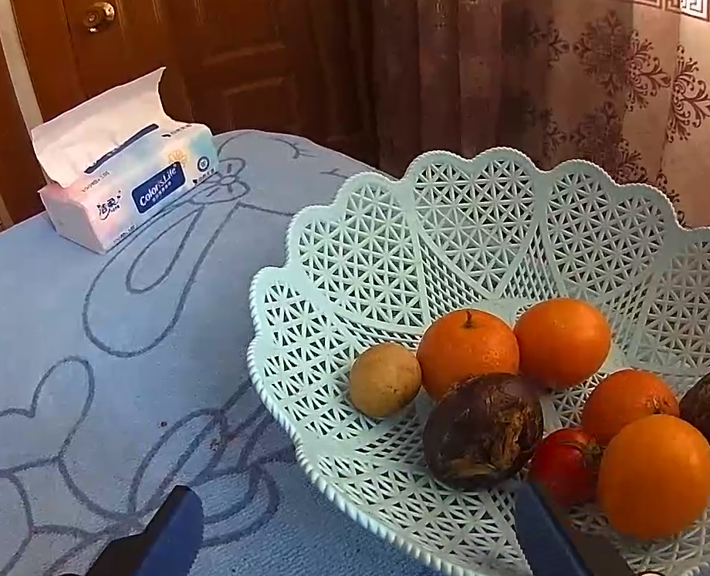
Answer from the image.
The z-distance from the camera to point [523, 167] is two hundred thirty-three millimetres.
The z-distance from the camera to point [97, 58] is eight hundred seventy-four millimetres.
The z-distance from the camera to point [92, 154] is three hundred sixteen millimetres.
The z-distance from the camera to point [15, 375] is two hundred sixteen millimetres.
The z-distance from the camera to point [687, 162] is four hundred twenty-two millimetres.
The z-distance from the camera to point [157, 288] is two hundred sixty millimetres.
